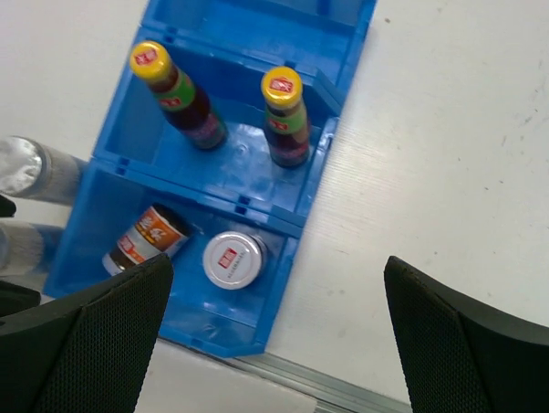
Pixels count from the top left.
Input: In which direction and by how much should the end effector translate sideways to align with the yellow-capped bottle at pixel (185, 104) in mm? Just the number. Use signs: + is right.
Output: -102
Input: How far is the fingertip position from the yellow cap at pixel (280, 82) in mm? Just the number.
Output: 193
Input: Estimate the camera's range to the yellow-capped bottle at pixel (185, 104). Measure in mm. Just the number.
Output: 358
